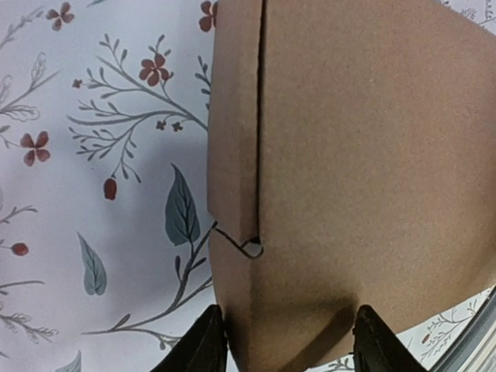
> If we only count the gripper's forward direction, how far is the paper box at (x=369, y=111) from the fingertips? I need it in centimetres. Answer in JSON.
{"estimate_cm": 2.8}
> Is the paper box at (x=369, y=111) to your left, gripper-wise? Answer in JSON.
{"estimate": false}
